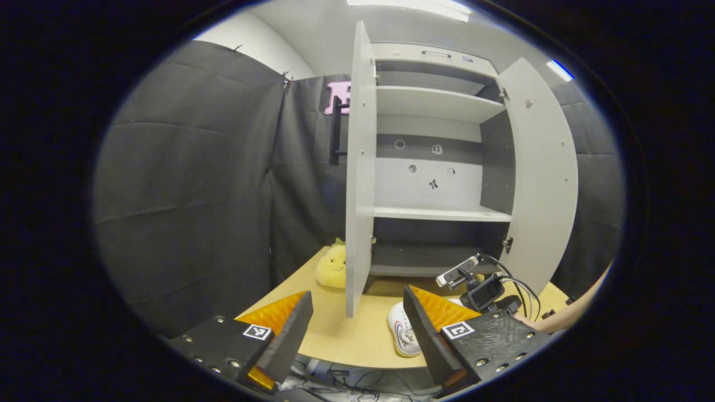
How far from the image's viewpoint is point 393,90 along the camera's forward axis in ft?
1.596

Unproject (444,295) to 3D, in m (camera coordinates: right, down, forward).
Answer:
(0.315, 0.379, 0.508)

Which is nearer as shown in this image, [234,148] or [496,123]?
[496,123]

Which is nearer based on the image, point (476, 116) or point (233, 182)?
point (476, 116)

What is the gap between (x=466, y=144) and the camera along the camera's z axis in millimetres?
687

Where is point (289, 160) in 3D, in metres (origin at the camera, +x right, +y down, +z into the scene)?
(-0.444, -0.317, 1.070)

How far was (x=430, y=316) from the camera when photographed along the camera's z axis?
92mm

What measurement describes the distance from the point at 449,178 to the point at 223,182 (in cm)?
118.1

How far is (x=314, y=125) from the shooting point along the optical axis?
1.016 m

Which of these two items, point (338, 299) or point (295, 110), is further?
point (295, 110)

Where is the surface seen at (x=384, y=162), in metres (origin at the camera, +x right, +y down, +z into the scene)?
(0.123, -0.211, 0.778)

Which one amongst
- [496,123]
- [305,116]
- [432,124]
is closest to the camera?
[496,123]

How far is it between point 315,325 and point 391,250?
0.451 meters

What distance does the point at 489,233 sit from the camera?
58.7 cm

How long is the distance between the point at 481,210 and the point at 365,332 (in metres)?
0.630

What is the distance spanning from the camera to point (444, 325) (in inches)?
3.03

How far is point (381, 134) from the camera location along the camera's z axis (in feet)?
2.469

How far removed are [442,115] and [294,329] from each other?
900 millimetres

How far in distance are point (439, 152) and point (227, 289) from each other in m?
1.459

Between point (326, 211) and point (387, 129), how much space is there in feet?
2.088

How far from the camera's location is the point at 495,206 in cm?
56.6

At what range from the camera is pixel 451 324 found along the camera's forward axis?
0.076 meters

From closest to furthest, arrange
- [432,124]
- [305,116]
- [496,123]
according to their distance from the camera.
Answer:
[496,123], [432,124], [305,116]
